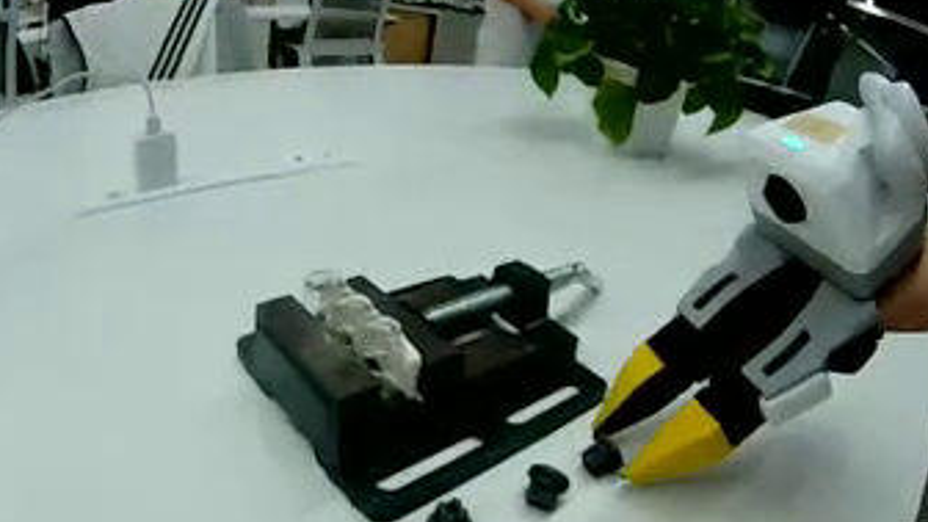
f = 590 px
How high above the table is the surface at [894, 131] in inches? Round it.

7 inches.

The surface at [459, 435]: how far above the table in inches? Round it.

0 inches.

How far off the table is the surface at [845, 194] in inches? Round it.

6 inches.

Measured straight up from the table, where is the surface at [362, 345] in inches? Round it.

2 inches.

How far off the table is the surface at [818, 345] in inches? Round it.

3 inches.

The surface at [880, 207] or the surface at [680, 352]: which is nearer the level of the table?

The surface at [680, 352].

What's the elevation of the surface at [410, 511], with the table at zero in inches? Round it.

0 inches.

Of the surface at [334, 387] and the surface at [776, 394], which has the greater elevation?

The surface at [776, 394].

